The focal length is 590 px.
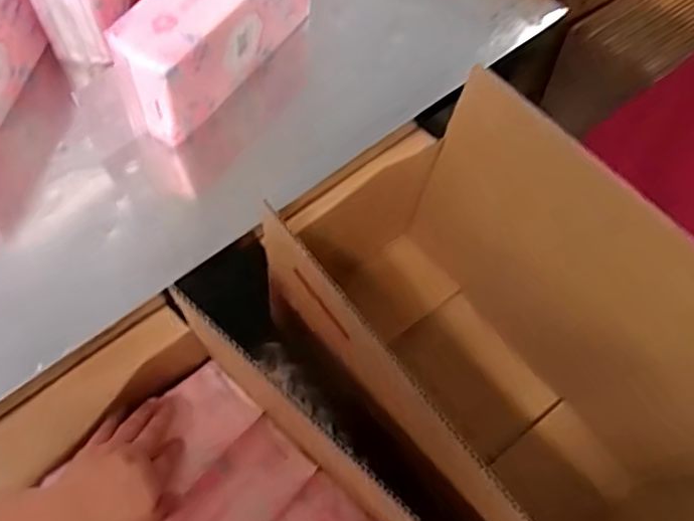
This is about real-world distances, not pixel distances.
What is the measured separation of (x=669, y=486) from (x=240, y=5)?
69.6cm

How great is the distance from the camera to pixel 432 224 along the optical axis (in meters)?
0.873

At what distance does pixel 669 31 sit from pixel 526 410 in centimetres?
61.7

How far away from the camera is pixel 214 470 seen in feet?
2.069

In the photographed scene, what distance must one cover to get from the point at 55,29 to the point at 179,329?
0.372 m

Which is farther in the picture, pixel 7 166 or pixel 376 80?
pixel 376 80

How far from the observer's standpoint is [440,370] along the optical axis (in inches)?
34.01

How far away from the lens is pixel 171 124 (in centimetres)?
60.8

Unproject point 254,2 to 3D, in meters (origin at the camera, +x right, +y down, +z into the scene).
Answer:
(-0.098, -0.273, 0.585)

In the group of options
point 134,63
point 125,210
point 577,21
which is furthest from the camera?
point 577,21

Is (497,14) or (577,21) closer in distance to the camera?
(497,14)

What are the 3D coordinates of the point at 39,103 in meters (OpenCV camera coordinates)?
(-0.394, -0.200, 0.686)

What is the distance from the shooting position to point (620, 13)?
3.091 feet

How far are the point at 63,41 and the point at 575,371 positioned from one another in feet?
2.483

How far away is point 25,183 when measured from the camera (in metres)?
0.717

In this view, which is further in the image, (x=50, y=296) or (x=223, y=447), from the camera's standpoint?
(x=50, y=296)

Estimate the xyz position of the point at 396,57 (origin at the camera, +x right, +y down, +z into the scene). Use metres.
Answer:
(0.065, -0.279, 0.792)

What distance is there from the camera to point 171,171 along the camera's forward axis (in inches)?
26.02

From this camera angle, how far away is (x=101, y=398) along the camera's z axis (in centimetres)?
56.3

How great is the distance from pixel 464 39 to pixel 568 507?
1.923ft

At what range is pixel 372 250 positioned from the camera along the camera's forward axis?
0.890 m

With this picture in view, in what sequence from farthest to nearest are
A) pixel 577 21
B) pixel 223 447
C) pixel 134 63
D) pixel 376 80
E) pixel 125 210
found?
pixel 577 21 > pixel 376 80 > pixel 125 210 > pixel 223 447 > pixel 134 63

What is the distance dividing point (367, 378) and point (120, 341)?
0.806ft
